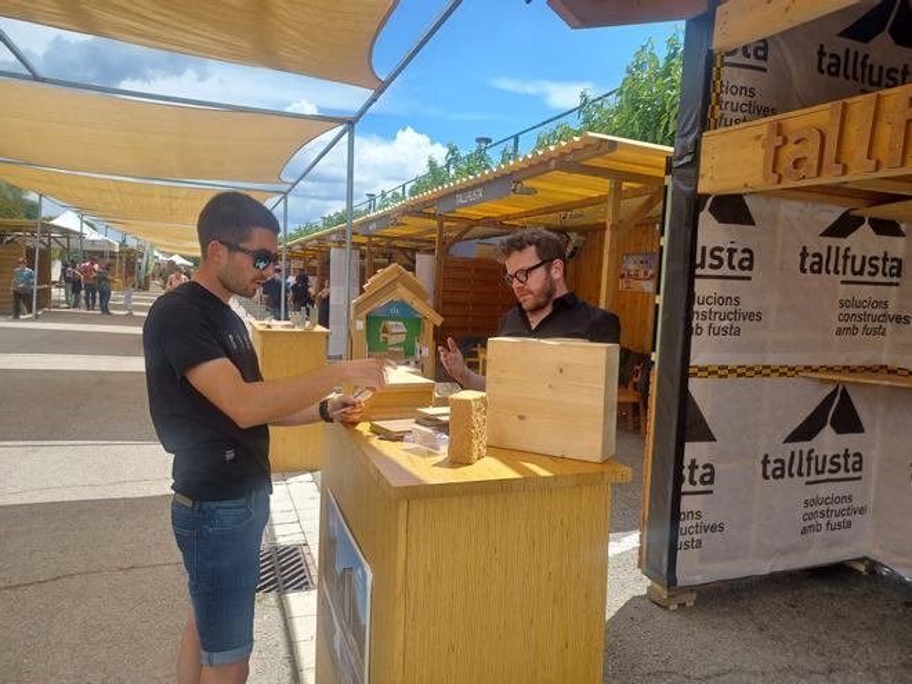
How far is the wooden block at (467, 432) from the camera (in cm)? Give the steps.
Opposite edges: (468, 390), (466, 465)
Physical size ≈ 18.5 cm
Size in the image = √((468 − 466)² + (465 − 390)²) = 75 px
Focal length ≈ 610 px
Distance = focal length × physical size / size in the image = 610 × 18.5 / 75 = 150.5 cm
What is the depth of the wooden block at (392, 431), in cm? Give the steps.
Opposite edges: (369, 429), (412, 427)
Physical size ≈ 13.3 cm
Size in the image = √((412 − 369)² + (429 − 427)²) = 43 px
Distance = focal length × physical size / size in the image = 610 × 13.3 / 43 = 188.7 cm
